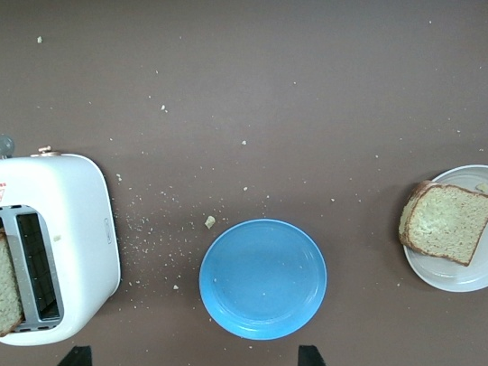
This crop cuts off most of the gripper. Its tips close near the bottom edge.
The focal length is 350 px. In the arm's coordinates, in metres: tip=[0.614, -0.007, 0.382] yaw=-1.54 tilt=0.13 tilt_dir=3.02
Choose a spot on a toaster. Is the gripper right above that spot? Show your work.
Toaster: at (46, 198)
Spot straight below the gripper: (216, 207)
Error right in the image ≈ -0.181 m
Error up in the image ≈ 0.044 m
Image right, in the arm's axes = (cos(yaw), sin(yaw)) = (cos(-1.54), sin(-1.54)) = (0.031, -1.000)
Image up, in the arm's axes = (-sin(yaw), cos(yaw)) = (1.000, 0.031)
Move = error right × image right + error up × image up = -0.181 × (0.031, -1.000) + 0.044 × (1.000, 0.031) = (0.038, 0.182) m
New position = tip + move = (0.614, -0.007) + (0.038, 0.182) = (0.652, 0.175) m
Distance to move = √(0.038² + 0.182²) = 0.186 m
Lined up (within 0.02 m)? 0.186 ≥ 0.02, so no
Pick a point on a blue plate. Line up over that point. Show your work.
Blue plate: at (262, 271)
Spot straight below the gripper: (216, 207)
Error right in the image ≈ 0.072 m
Error up in the image ≈ -0.103 m
Image right, in the arm's axes = (cos(yaw), sin(yaw)) = (cos(-1.54), sin(-1.54)) = (0.031, -1.000)
Image up, in the arm's axes = (-sin(yaw), cos(yaw)) = (1.000, 0.031)
Move = error right × image right + error up × image up = 0.072 × (0.031, -1.000) + (-0.103) × (1.000, 0.031) = (-0.101, -0.075) m
New position = tip + move = (0.614, -0.007) + (-0.101, -0.075) = (0.513, -0.082) m
Distance to move = √((-0.101)² + (-0.075)²) = 0.126 m
Lined up already (within 0.02 m)? 0.126 ≥ 0.02, so no
